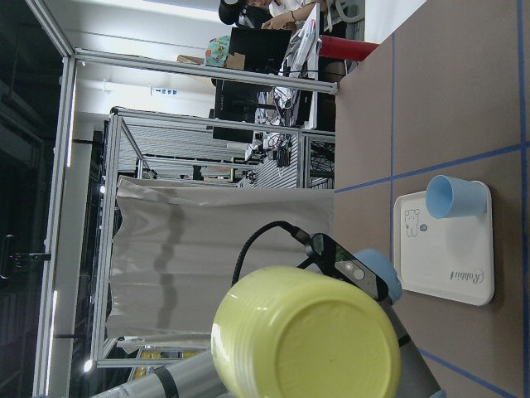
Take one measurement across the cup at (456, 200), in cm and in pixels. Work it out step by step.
True size ≈ 6.5 cm
Opposite edges: (456, 178), (456, 216)
Size in pixels = 216 − 178 = 38 px
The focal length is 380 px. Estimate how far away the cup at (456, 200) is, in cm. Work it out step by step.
Distance from the camera = focal length × true size / size in pixels = 380 × 6.5 / 38 = 65.0 cm
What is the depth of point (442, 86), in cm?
81.9
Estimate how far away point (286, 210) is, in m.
1.928
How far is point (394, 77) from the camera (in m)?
1.017
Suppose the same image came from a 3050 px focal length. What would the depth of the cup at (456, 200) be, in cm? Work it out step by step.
Distance from the camera = focal length × true size / size in pixels = 3050 × 6.5 / 38 = 521.7 cm
